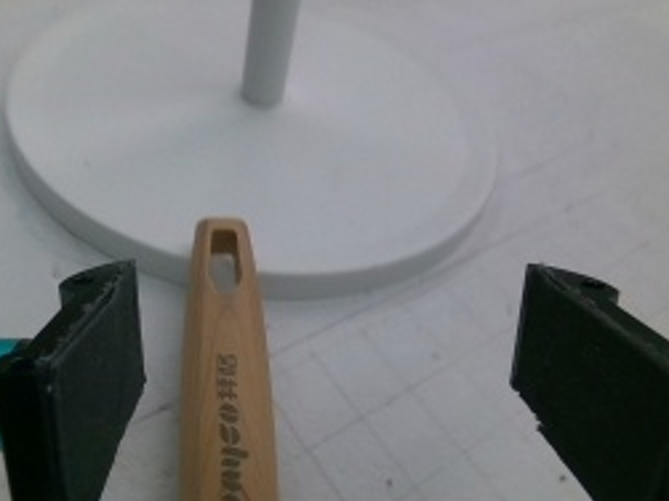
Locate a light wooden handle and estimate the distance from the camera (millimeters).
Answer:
(230, 403), 133 millimeters

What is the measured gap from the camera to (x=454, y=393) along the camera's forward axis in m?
0.18

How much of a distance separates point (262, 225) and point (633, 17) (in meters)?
0.37

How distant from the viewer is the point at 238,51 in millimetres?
270

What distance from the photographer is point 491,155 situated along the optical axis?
10.01 inches

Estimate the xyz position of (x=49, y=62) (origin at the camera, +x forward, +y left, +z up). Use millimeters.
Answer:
(232, 120, 79)

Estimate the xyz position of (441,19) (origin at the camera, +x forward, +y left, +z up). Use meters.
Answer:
(0.367, -0.064, 0.141)

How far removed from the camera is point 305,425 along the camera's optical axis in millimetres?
159

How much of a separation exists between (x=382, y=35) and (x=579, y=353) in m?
0.26

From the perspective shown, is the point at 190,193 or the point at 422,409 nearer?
the point at 422,409

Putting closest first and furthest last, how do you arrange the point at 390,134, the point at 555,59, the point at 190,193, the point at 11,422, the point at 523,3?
1. the point at 11,422
2. the point at 190,193
3. the point at 390,134
4. the point at 555,59
5. the point at 523,3

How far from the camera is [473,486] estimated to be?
158 mm

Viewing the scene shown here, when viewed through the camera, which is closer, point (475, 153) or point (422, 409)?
point (422, 409)

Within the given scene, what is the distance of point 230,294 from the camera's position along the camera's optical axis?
154mm

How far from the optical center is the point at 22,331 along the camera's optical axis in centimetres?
15.8

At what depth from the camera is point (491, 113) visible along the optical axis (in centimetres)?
30.0

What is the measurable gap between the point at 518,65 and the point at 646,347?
29.9cm

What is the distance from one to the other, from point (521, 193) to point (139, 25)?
191 mm
